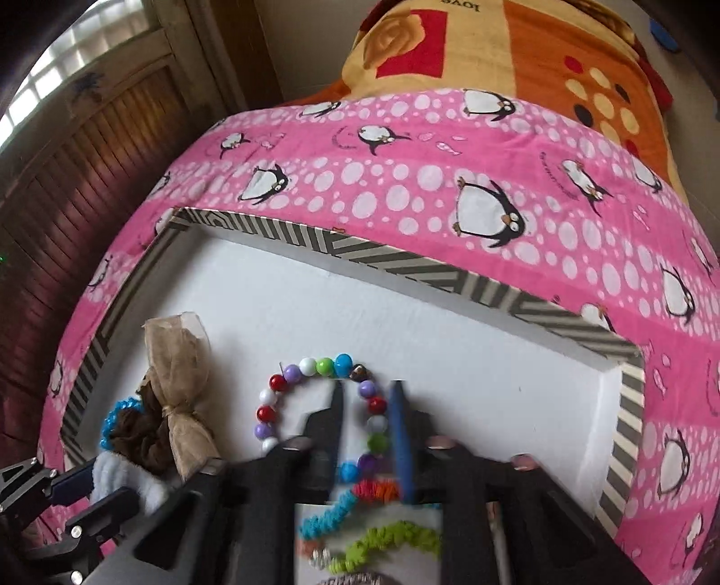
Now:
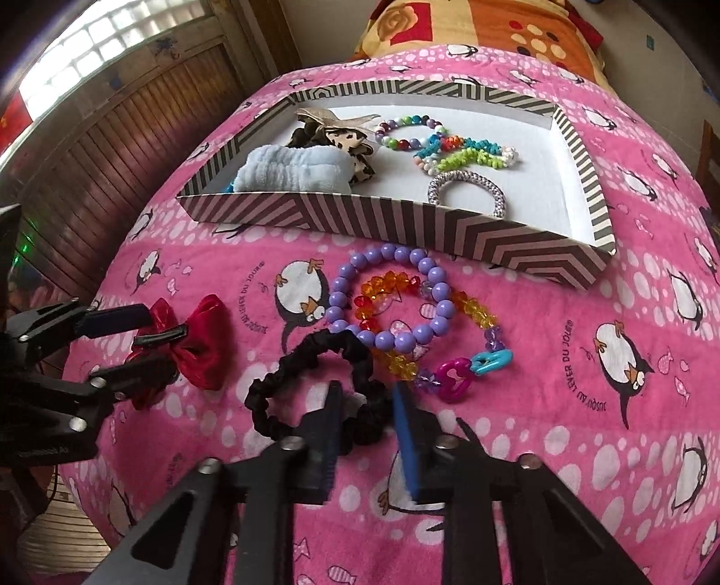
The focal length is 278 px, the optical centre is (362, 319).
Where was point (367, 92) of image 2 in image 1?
[280, 239]
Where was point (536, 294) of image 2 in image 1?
out of view
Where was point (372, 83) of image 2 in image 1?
[285, 226]
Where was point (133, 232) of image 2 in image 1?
[52, 385]
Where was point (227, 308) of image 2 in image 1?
out of view
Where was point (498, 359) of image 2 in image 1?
out of view
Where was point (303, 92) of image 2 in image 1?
[194, 212]
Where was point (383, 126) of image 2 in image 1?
[275, 390]
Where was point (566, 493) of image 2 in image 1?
on the gripper
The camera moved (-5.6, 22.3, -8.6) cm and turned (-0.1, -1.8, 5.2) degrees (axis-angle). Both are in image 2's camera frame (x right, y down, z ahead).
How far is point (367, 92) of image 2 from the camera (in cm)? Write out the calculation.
Match in image 1: (280, 239)
Lens distortion: too large to triangulate
Estimated depth: about 24.7 cm
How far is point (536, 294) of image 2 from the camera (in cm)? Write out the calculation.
Match in image 1: out of view, so can't triangulate
Estimated depth: about 12.9 cm
